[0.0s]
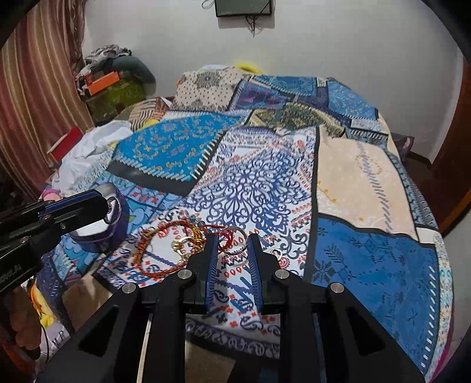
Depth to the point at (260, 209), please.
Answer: 16.6cm
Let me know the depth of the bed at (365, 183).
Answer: 20.3cm
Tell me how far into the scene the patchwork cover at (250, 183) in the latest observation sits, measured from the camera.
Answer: 18.2cm
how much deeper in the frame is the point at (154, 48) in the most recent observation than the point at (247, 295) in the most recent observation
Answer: 100.9cm
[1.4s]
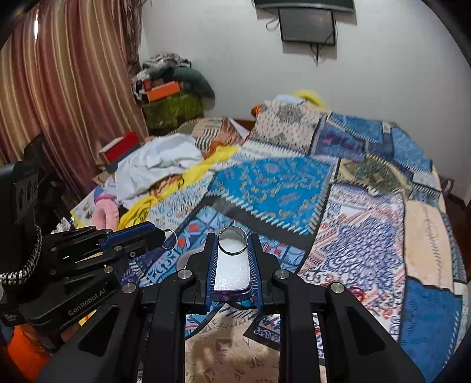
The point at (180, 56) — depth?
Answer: 138.2cm
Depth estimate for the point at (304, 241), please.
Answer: 25.4cm
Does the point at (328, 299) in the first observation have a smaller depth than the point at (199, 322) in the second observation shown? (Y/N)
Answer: Y
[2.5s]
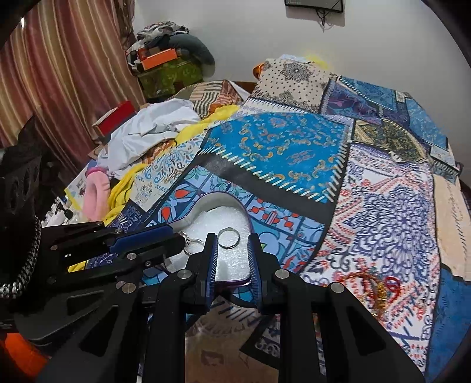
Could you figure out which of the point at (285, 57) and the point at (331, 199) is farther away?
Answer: the point at (285, 57)
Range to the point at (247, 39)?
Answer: 104.2cm
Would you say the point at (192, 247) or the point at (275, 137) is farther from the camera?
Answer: the point at (275, 137)
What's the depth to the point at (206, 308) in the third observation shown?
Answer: 6.6cm
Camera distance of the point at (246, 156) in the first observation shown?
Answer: 25.4cm
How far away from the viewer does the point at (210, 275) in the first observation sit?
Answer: 8.1cm
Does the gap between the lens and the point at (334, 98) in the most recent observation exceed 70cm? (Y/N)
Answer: N
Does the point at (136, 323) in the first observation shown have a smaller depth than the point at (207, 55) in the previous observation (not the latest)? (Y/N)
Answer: Y
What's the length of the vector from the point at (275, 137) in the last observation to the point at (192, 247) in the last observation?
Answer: 21.2cm
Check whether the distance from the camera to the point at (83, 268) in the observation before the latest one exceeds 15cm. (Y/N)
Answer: N
